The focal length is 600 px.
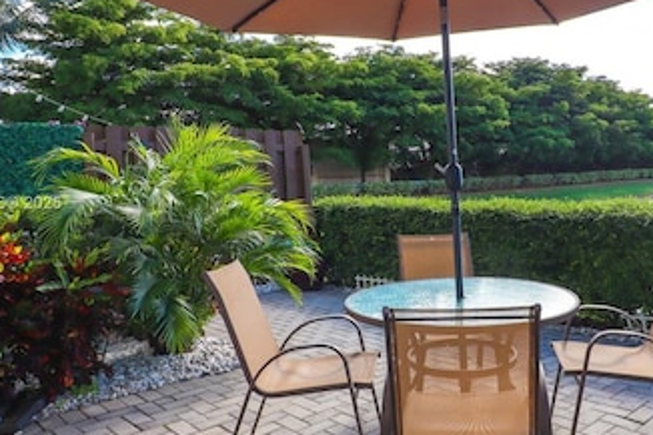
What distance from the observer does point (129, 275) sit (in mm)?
4318

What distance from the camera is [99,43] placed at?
67.9 ft

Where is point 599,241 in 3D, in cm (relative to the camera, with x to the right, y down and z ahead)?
(220, 20, 450)

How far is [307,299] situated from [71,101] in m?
16.1

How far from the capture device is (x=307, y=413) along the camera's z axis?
11.8 feet

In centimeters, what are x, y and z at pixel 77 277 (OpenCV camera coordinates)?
(-143, 35, 394)

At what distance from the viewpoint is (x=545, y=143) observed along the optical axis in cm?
2795

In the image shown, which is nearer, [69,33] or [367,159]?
[69,33]

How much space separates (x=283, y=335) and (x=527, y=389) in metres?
3.59

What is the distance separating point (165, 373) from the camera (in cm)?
453

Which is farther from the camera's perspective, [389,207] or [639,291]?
[389,207]

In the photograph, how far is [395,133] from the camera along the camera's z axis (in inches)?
964

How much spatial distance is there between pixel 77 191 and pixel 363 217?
327cm

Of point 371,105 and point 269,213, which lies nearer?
point 269,213

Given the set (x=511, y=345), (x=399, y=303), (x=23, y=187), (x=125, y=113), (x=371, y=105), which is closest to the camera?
(x=511, y=345)

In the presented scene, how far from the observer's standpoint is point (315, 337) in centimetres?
521

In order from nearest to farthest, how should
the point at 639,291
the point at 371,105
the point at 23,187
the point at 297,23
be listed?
the point at 297,23 < the point at 639,291 < the point at 23,187 < the point at 371,105

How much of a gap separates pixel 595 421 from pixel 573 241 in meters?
1.95

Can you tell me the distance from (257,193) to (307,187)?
12.3 feet

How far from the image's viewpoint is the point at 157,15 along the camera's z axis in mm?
22261

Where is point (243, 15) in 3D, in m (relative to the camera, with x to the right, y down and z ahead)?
(-0.44, -1.15, 3.53)

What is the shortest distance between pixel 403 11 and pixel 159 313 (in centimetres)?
256

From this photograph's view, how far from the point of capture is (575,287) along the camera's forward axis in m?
4.74
